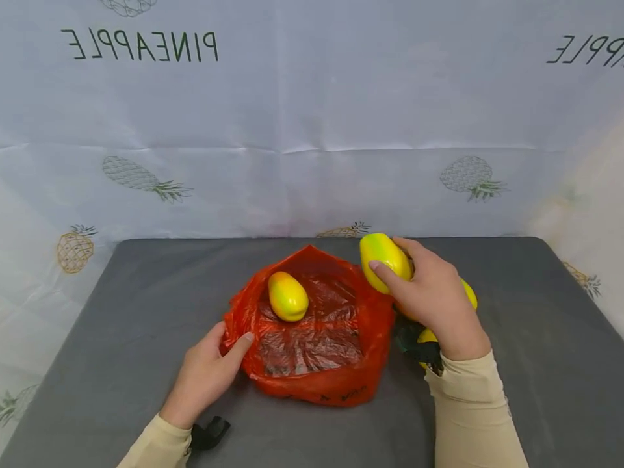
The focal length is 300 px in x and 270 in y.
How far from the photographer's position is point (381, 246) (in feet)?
1.507

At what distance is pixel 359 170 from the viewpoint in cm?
55.9

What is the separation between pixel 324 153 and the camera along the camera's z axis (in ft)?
1.689

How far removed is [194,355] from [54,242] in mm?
451

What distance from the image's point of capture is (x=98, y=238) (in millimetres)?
655

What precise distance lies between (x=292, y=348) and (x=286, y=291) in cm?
10.9

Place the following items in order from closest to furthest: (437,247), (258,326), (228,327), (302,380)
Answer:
(302,380) < (228,327) < (258,326) < (437,247)

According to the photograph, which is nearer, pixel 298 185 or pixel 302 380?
pixel 302 380

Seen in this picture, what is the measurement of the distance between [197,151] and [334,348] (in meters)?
0.444

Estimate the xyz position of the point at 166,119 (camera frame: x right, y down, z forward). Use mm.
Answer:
(-220, -192, 438)

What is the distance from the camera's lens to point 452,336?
339mm

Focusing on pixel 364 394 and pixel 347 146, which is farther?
pixel 347 146

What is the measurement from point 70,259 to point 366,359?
0.664 m

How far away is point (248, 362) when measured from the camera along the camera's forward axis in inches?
17.41

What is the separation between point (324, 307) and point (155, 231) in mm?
434

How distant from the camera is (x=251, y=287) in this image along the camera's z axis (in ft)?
1.626

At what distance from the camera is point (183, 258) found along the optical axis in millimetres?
663

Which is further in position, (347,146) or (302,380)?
(347,146)

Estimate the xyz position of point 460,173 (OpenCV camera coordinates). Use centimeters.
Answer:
(27.9, -12.7, 58.2)

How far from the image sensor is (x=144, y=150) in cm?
48.3

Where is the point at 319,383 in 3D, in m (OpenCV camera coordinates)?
(0.010, 0.234, 0.422)

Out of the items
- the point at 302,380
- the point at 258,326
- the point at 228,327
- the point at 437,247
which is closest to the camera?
the point at 302,380

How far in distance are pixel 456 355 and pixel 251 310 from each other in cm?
31.8
